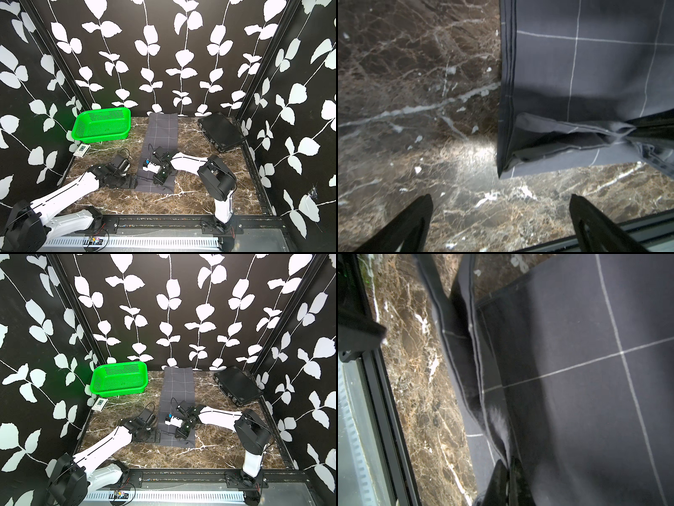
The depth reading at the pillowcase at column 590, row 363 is 8.7cm.
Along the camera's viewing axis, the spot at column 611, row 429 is 8.6cm out.
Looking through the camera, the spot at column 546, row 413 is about 10.2cm away.
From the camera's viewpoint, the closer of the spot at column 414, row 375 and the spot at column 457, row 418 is the spot at column 457, row 418.
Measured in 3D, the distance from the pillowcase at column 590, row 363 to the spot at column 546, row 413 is 4.2cm.
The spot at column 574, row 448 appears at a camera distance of 9.7cm.
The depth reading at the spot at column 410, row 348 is 16.9cm.
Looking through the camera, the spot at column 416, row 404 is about 16.9cm away.
